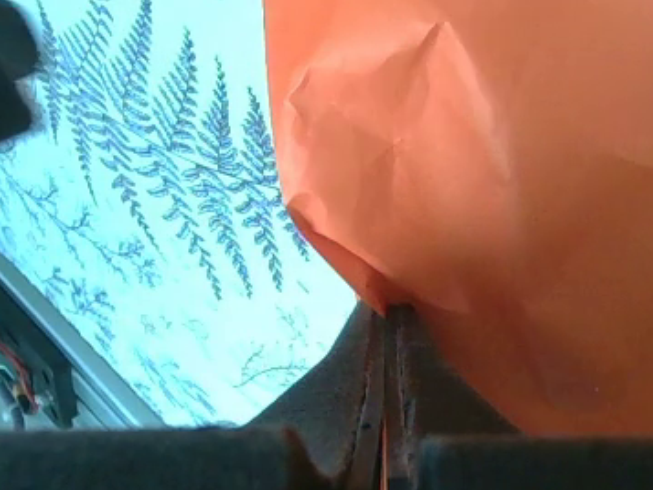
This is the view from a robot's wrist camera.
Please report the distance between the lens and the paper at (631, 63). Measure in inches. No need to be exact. Roughly 4 in.
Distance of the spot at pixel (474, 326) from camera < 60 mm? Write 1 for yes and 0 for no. 0
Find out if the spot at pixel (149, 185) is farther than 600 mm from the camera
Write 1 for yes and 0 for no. 0
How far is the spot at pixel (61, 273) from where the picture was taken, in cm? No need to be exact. Maybe 35 cm.
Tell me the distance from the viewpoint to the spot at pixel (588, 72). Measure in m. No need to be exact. Roughly 0.10 m from the viewpoint.
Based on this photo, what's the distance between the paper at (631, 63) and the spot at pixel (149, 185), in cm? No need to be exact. They're about 18 cm apart.
